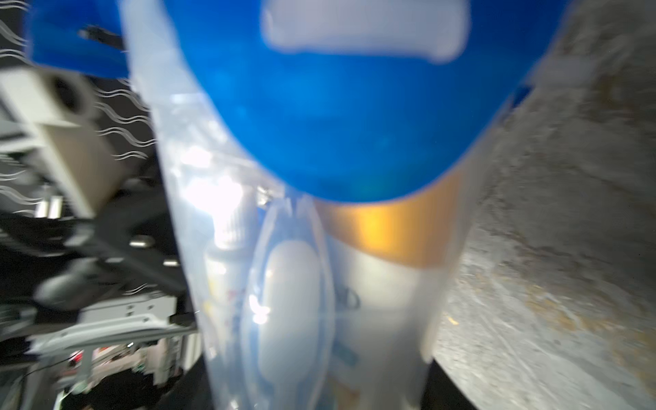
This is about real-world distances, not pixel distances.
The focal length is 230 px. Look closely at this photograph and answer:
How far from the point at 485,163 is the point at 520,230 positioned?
0.056m

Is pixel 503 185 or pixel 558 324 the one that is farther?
pixel 503 185

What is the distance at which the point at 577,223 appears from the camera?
0.151 m

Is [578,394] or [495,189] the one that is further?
[495,189]

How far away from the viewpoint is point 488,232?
0.188 meters

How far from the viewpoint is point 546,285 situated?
15.7cm

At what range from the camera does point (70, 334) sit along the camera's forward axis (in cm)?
32.2

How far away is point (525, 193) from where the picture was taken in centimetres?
17.4

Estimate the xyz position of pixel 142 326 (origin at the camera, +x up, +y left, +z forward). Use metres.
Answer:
(-0.183, 0.273, 0.358)

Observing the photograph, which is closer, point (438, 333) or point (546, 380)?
point (546, 380)

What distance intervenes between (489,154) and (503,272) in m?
0.090

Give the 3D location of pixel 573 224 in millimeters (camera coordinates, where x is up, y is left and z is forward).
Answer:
(-15, -170, 152)

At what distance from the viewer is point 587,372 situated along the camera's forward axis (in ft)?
0.454

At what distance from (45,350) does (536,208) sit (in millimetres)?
575

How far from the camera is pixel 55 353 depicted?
31.6 cm

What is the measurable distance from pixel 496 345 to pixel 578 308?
5.6cm

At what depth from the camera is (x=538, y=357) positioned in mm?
155
